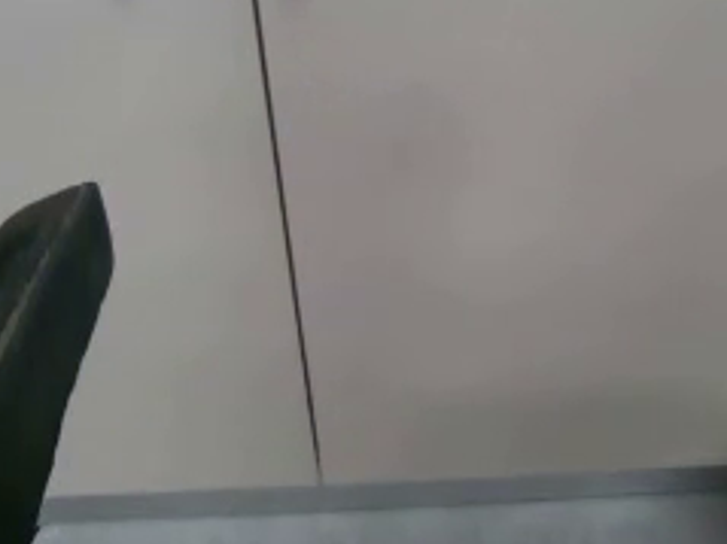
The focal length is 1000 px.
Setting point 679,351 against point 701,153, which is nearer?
point 701,153

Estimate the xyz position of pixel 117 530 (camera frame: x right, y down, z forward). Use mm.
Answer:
(-199, 210, 813)

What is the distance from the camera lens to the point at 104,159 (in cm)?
53.1

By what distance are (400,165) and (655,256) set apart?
171 mm

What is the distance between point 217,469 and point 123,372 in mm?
116

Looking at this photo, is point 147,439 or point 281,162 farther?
point 147,439

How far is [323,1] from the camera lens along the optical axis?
1.545 ft

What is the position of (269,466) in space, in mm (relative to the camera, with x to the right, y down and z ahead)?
(-67, 139, 714)

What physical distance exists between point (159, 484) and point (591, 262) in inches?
13.84

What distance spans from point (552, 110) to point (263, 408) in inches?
11.34

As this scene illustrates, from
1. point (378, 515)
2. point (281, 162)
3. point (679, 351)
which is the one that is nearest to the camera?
point (281, 162)

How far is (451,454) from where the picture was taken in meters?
0.713

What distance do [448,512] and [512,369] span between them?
0.696ft

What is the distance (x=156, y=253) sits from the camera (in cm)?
57.6

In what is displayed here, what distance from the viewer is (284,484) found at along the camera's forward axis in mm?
727

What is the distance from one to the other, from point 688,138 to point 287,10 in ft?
0.742

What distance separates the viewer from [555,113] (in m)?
0.517

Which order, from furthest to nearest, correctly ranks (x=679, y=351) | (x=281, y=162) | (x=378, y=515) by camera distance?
(x=378, y=515)
(x=679, y=351)
(x=281, y=162)

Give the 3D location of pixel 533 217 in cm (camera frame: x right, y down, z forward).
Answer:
(9.8, -3.1, 56.6)

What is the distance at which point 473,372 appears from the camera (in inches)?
25.82

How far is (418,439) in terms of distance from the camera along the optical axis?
70.1 centimetres

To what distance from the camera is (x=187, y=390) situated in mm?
657
